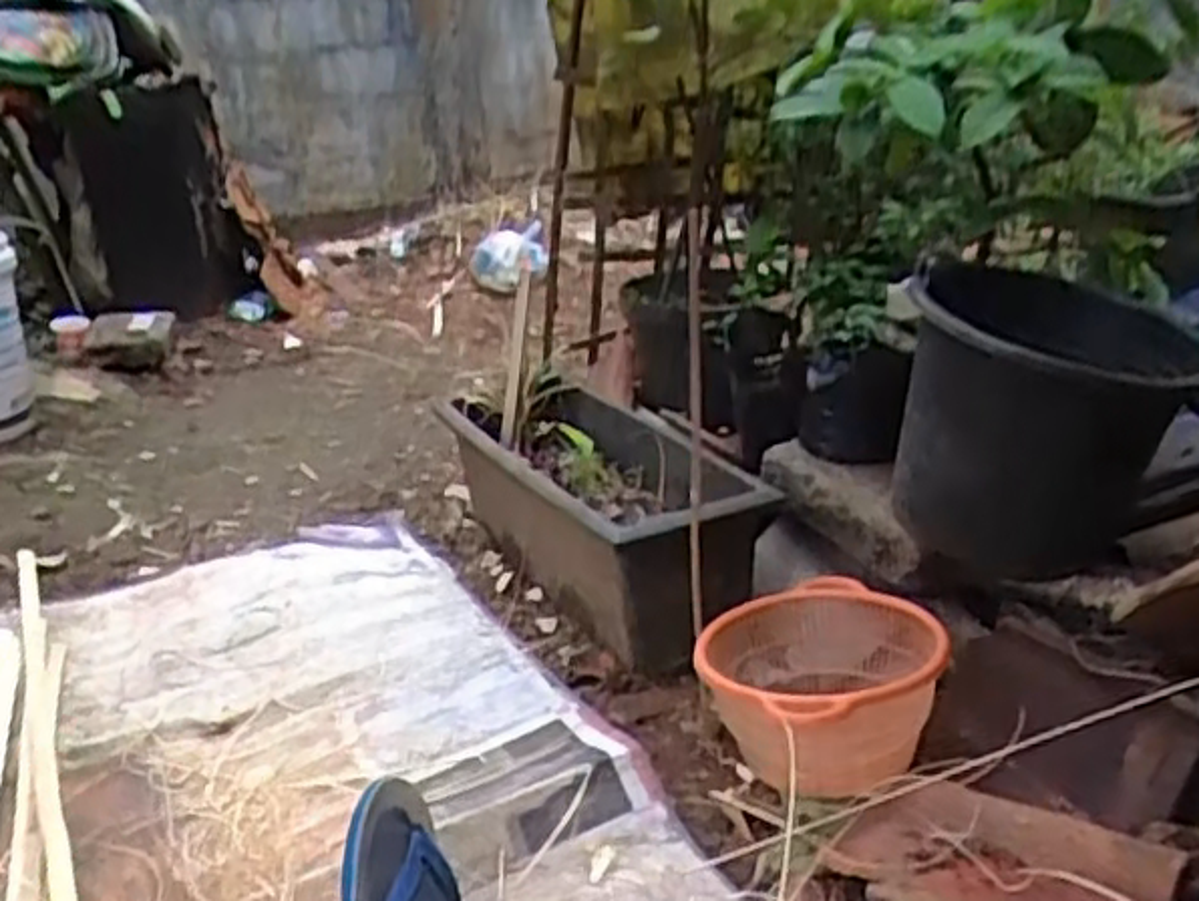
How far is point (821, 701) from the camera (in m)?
1.165
